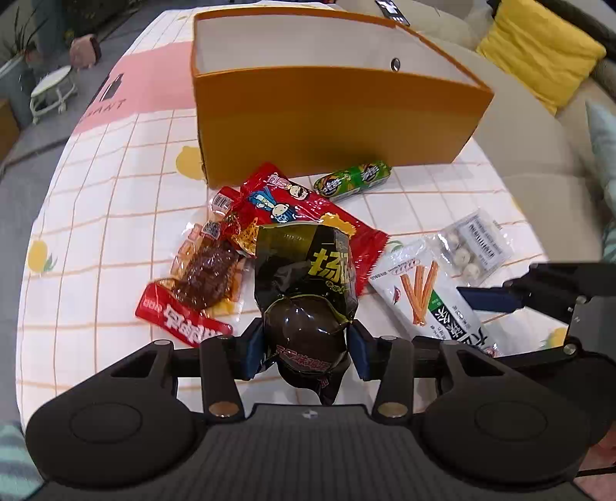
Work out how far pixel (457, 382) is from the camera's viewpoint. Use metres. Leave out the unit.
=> 0.066
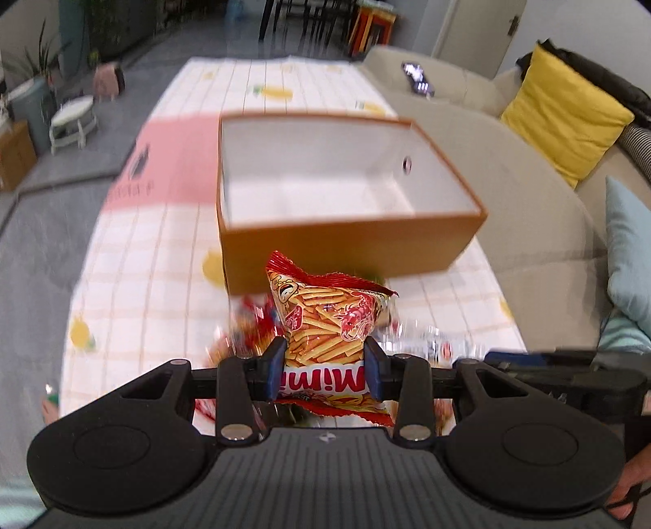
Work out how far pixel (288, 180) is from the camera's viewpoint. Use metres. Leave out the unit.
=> 0.455
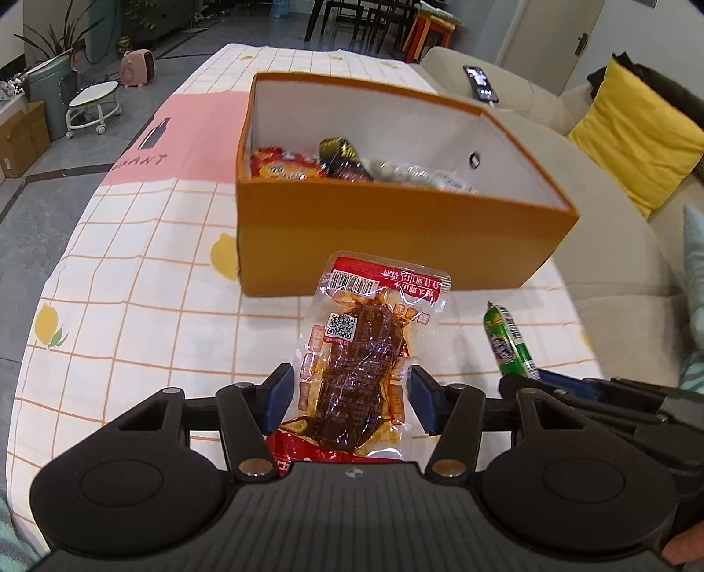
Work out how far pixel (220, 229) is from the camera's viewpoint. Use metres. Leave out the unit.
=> 0.293
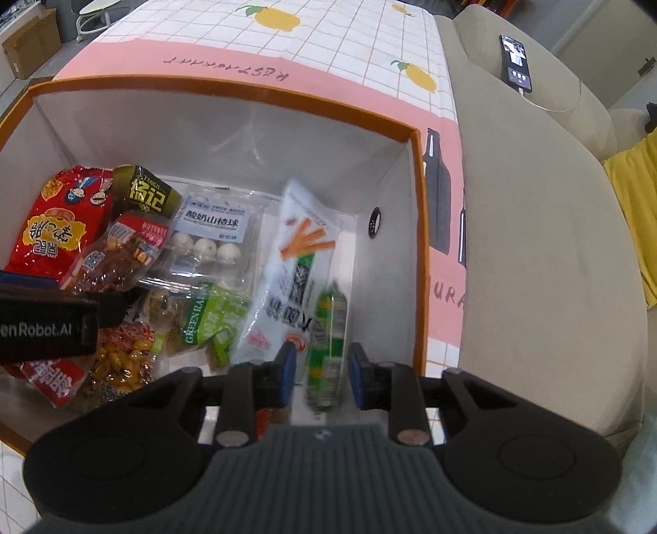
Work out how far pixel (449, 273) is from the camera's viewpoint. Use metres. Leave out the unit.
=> 0.277
